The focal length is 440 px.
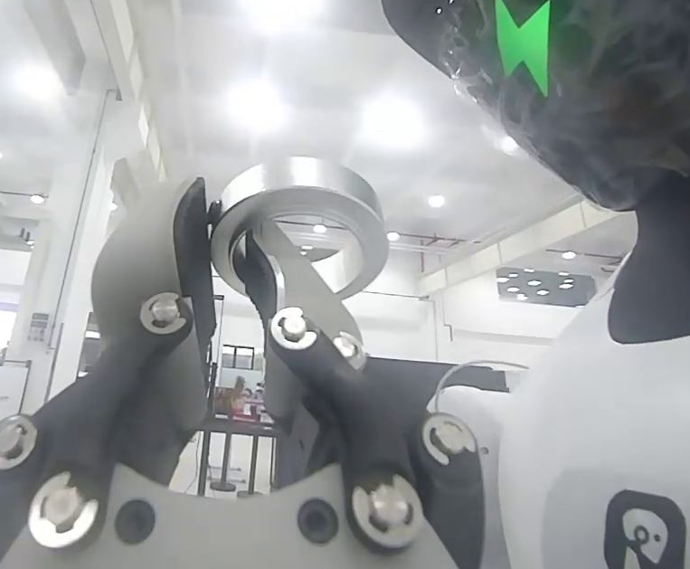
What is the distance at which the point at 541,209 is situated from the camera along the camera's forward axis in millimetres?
7667

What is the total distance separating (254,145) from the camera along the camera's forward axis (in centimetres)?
729.1

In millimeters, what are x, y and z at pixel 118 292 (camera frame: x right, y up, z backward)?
(-51, -3, -92)

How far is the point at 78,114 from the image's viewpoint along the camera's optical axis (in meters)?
5.767

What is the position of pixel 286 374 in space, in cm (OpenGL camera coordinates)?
(-1.2, -1.8, -9.1)

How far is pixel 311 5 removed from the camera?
5027 millimetres

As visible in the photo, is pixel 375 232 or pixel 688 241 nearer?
pixel 375 232

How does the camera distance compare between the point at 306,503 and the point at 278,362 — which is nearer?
the point at 306,503

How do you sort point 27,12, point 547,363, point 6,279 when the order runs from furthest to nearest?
point 6,279 > point 27,12 > point 547,363

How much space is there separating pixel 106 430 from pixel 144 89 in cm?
755.3

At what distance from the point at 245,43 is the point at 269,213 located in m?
6.402

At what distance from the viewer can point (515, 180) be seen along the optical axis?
7.875m

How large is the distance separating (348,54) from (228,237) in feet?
20.948

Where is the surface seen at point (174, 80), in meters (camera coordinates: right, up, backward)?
(-2.560, 3.128, -5.989)

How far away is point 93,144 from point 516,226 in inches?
288.79

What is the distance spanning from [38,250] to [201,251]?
6.865 metres

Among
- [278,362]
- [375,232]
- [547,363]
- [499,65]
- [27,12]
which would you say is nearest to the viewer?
[278,362]

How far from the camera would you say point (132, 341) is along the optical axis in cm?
8.2

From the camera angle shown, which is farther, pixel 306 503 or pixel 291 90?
pixel 291 90

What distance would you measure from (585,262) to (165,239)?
29.503 feet

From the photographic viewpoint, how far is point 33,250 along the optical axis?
17.718 ft

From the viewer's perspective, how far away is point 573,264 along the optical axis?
27.059ft

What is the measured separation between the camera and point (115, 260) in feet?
0.316
